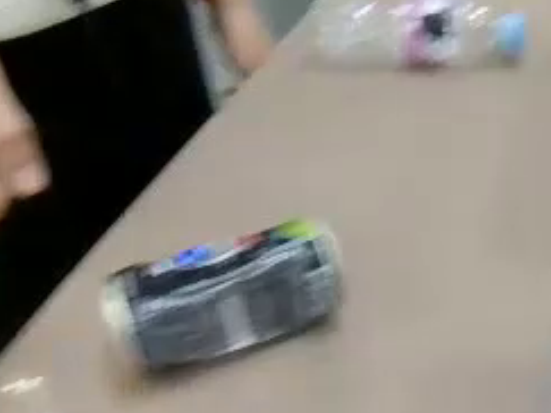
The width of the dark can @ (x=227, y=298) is 55 mm.
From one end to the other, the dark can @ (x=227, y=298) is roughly 115 mm.
